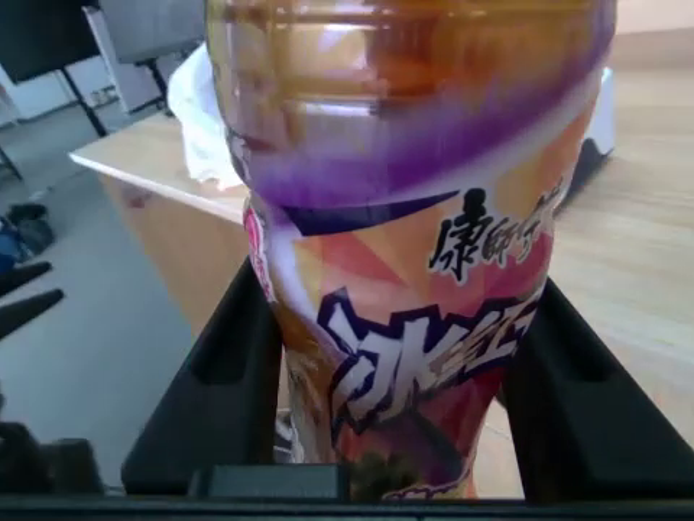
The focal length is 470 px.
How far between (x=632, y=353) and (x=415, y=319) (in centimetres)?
21.7

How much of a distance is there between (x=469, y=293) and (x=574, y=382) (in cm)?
2.6

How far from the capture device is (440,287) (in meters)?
0.073

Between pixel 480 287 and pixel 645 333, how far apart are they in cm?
21.6

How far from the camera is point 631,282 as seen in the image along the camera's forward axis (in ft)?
0.885

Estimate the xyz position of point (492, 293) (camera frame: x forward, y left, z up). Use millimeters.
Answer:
(77, -24, -5)

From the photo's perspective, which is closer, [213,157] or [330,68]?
[330,68]

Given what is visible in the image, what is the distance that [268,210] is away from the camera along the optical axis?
2.92 inches

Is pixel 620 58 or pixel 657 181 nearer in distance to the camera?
pixel 657 181

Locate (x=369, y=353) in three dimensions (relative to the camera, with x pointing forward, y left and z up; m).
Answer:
(0.080, -0.004, -0.016)

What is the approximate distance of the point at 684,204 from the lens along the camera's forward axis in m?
0.306

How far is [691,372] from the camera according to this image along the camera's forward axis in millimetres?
224

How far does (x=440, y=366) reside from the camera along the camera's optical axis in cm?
8.3

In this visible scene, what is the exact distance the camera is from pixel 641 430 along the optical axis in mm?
71

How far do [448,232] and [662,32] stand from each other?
65.4cm

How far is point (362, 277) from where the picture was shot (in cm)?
7.2

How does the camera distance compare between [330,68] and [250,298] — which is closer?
[330,68]
